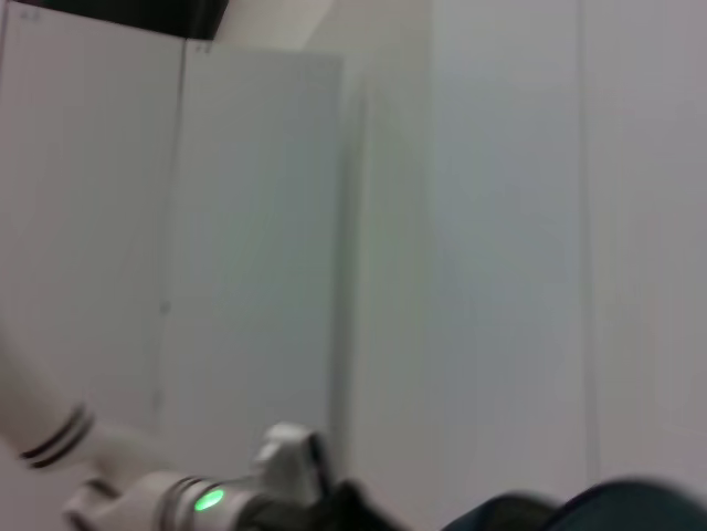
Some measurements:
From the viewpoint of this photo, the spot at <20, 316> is 145 centimeters away.
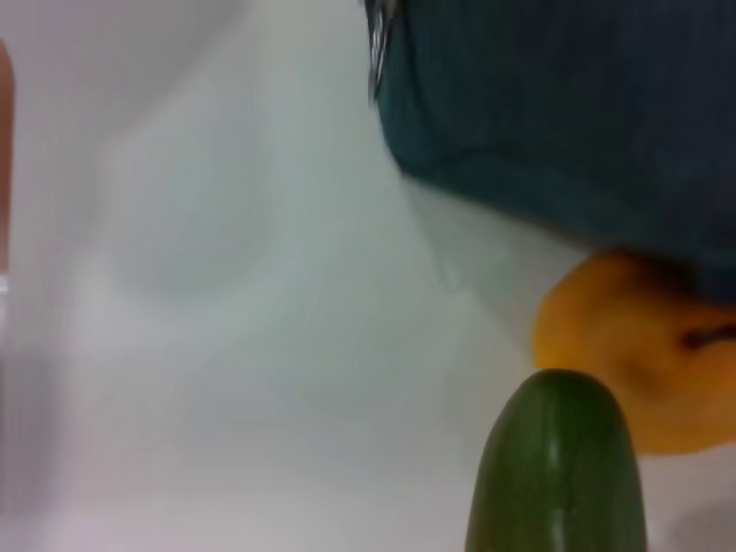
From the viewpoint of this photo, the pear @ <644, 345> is 21 centimeters away.
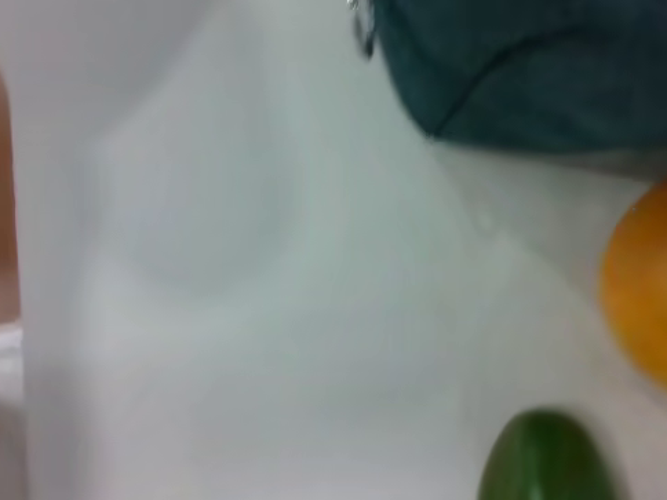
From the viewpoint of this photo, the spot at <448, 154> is 28 centimeters away.
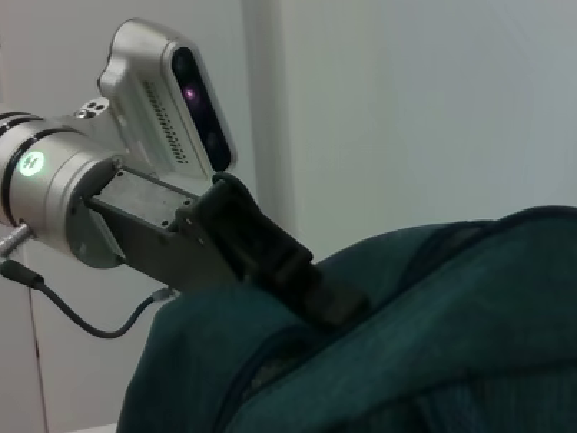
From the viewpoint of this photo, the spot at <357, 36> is 103 centimeters away.
